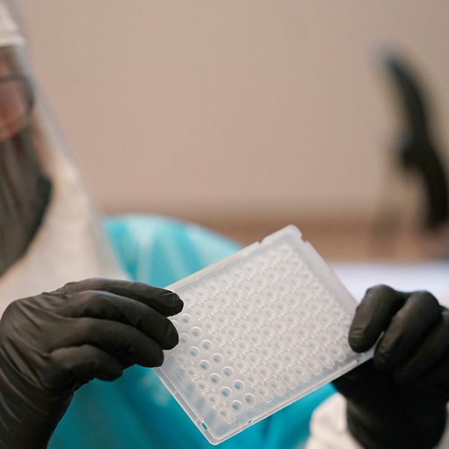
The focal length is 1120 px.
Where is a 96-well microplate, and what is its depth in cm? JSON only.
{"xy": [258, 335], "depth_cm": 64.7}
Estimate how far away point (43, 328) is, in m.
0.63
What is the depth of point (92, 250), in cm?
77.4
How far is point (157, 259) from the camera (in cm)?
87.0
